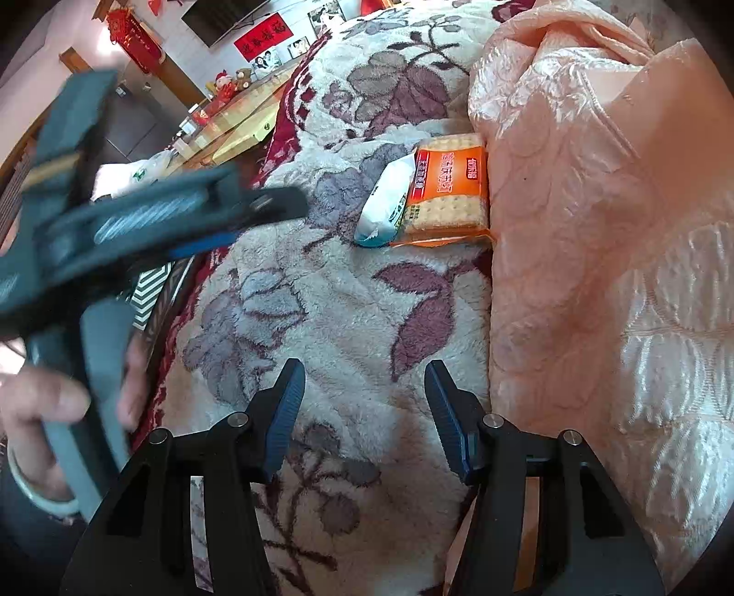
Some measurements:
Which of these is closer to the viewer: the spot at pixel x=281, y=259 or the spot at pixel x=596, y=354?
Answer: the spot at pixel x=596, y=354
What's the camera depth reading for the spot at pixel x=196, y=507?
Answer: 6.0 in
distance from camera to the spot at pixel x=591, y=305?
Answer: 3.8 in
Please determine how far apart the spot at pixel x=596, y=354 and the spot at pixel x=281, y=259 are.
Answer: 9.1 in
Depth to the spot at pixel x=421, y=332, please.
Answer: 6.3 in
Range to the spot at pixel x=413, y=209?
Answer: 7.2 in
